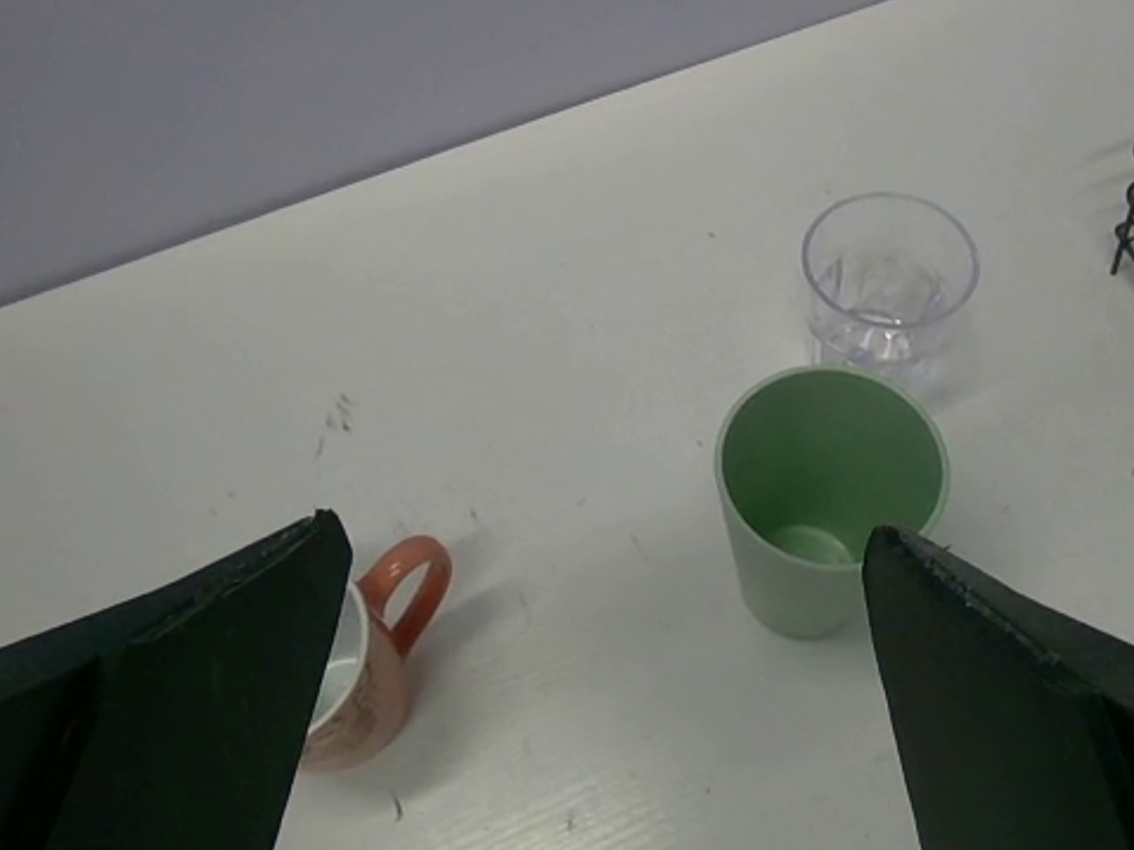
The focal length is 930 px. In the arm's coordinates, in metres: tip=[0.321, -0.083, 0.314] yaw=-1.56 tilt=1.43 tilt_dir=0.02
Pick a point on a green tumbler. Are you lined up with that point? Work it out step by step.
Green tumbler: at (827, 496)
Going straight down, the gripper lands at: (671, 827)
Offset right in the picture ~ 0.076 m
Offset up in the picture ~ 0.141 m
Picture right, in the arm's axes = (cos(yaw), sin(yaw)) = (cos(-1.56), sin(-1.56)) = (0.011, -1.000)
Picture up, in the arm's axes = (-sin(yaw), cos(yaw)) = (1.000, 0.011)
Move = offset right * picture right + offset up * picture up = 0.076 * (0.011, -1.000) + 0.141 * (1.000, 0.011) = (0.142, -0.074) m
Goal = tip + move = (0.321, -0.083) + (0.142, -0.074) = (0.463, -0.157) m
Length of the move = sqrt(0.142**2 + (-0.074)**2) = 0.160 m
Lined up (within 0.02 m)? 0.160 >= 0.02, so no
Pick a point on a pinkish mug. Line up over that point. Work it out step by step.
Pinkish mug: at (370, 661)
Going straight down, the gripper lands at: (671, 827)
Offset right in the picture ~ -0.114 m
Offset up in the picture ~ 0.046 m
Picture right, in the arm's axes = (cos(yaw), sin(yaw)) = (cos(-1.56), sin(-1.56)) = (0.011, -1.000)
Picture up, in the arm's axes = (-sin(yaw), cos(yaw)) = (1.000, 0.011)
Move = offset right * picture right + offset up * picture up = -0.114 * (0.011, -1.000) + 0.046 * (1.000, 0.011) = (0.045, 0.115) m
Goal = tip + move = (0.321, -0.083) + (0.045, 0.115) = (0.366, 0.032) m
Length of the move = sqrt(0.045**2 + 0.115**2) = 0.123 m
Lined up to begin with (within 0.02 m)? 0.123 >= 0.02, so no
